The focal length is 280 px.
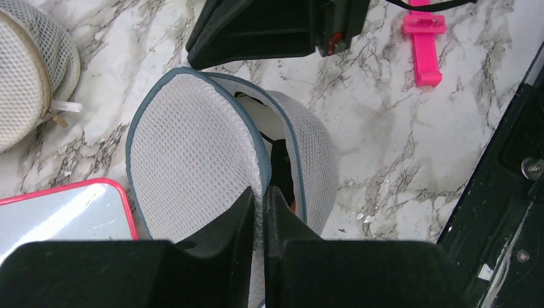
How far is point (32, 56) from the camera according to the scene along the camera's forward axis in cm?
28.2

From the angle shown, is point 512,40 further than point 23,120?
Yes

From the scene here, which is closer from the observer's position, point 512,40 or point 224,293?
point 224,293

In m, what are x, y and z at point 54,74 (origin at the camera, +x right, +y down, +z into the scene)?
(-0.259, -0.097, 0.323)

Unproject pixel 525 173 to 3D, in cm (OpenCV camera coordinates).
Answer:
(28.0, 1.8, 30.7)

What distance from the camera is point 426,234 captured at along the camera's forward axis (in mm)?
303

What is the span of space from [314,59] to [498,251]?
0.985 feet

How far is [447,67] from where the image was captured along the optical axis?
0.344m

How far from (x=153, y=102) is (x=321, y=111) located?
20.5 cm

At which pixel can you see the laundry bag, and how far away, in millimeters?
[193, 147], 168 millimeters

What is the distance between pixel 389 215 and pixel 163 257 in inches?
12.36

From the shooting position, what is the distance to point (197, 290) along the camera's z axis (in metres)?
0.039

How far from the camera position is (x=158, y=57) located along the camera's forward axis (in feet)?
1.177

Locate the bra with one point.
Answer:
[282,179]

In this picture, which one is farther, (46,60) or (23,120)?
(46,60)

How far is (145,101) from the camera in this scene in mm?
194

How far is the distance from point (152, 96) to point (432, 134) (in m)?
0.303

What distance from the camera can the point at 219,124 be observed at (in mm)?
153

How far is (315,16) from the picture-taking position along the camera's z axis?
0.144m
